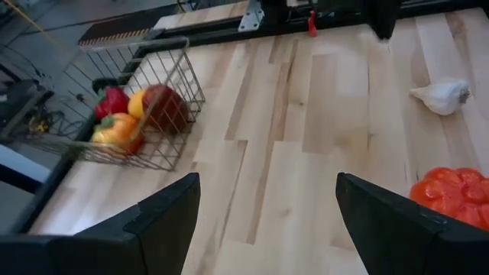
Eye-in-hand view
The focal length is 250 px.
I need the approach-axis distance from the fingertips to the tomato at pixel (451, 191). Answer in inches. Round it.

approximately 4in

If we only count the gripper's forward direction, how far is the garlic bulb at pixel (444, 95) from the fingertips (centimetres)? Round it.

approximately 23cm

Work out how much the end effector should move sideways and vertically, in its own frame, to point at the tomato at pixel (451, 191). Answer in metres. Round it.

right: 0.18m; down: 0.07m

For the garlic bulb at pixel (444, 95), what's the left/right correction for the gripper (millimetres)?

right: 248mm

